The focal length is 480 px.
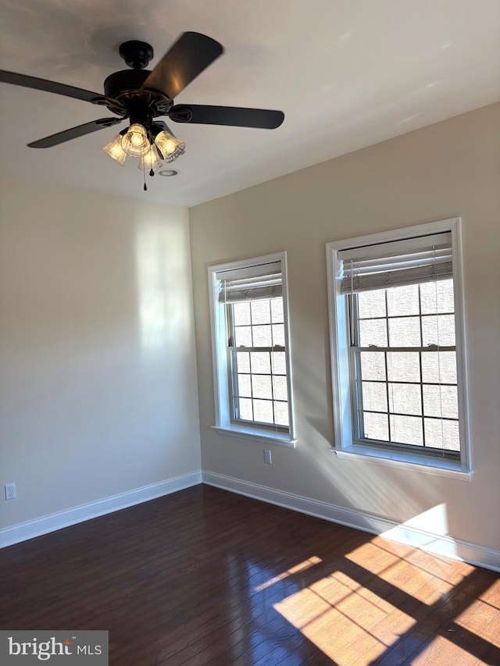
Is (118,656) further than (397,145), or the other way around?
(397,145)

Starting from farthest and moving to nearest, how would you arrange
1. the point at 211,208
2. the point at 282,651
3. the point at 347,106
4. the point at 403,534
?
the point at 211,208, the point at 403,534, the point at 347,106, the point at 282,651

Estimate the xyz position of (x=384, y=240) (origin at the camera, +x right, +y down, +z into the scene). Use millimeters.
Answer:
(926, -634, 3279)

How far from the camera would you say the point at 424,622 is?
2377 mm

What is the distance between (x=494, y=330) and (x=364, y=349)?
944mm

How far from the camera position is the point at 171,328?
4.63m

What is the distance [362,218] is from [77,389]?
2.62 meters

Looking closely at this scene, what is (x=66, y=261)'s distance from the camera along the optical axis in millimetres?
3912

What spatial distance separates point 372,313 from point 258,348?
1.20 metres

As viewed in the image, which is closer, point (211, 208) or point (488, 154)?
point (488, 154)

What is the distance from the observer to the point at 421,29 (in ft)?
6.69

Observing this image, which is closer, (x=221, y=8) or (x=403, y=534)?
(x=221, y=8)

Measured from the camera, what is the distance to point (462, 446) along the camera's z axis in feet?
9.63

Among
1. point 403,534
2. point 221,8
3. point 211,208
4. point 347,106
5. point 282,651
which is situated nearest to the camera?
point 221,8

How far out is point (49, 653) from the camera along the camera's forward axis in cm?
230

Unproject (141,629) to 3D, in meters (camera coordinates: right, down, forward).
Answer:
(-0.56, 1.53, 2.46)

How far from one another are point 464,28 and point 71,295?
3.21 meters

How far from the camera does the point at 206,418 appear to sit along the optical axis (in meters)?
4.73

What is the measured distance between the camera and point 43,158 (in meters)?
3.28

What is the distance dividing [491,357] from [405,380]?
0.65 m

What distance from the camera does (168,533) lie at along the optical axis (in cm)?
362

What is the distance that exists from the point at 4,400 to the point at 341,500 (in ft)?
8.62

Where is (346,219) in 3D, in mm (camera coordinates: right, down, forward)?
(707, -830, 3494)
